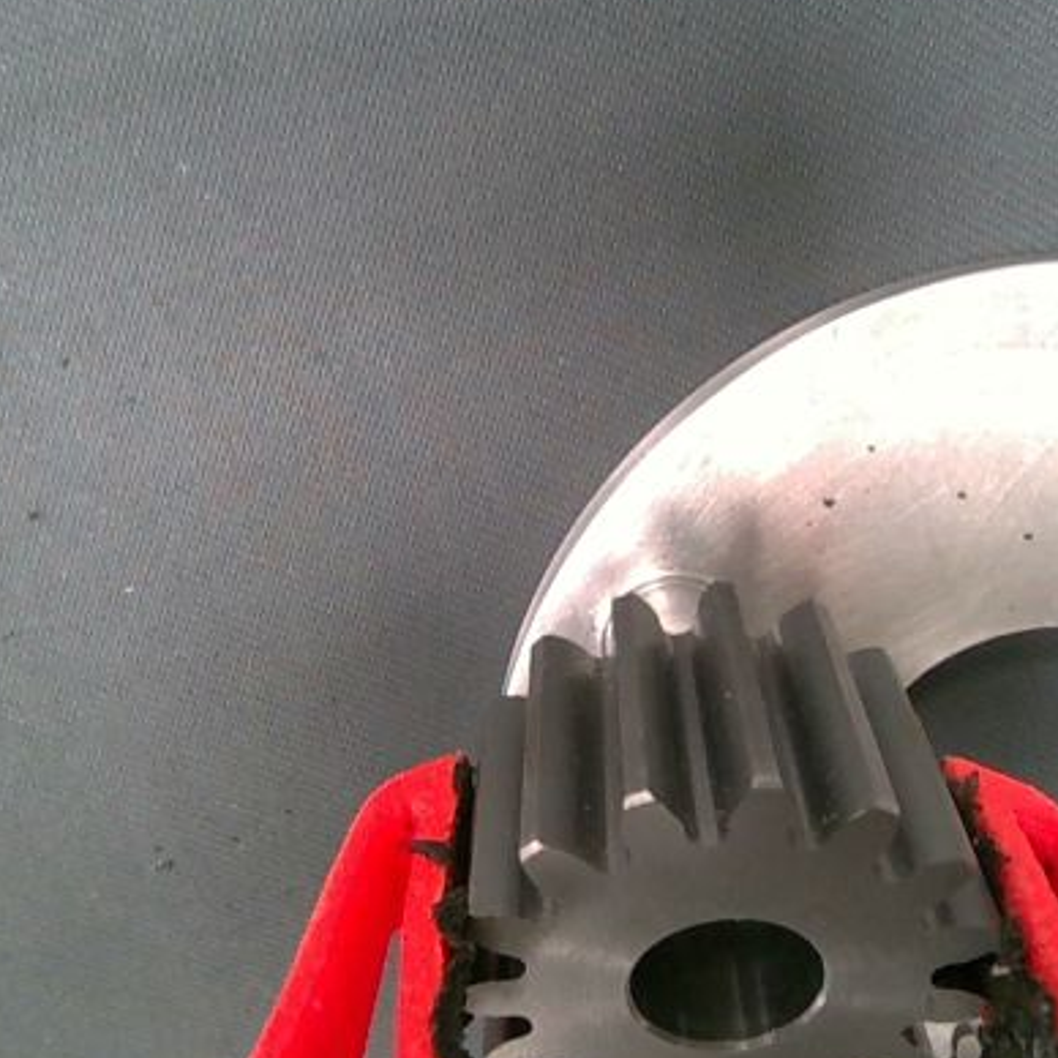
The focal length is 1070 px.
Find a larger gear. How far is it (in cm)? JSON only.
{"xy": [729, 887], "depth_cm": 7.7}
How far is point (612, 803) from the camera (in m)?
0.08
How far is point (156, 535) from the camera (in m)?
0.13
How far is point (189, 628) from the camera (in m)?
0.13
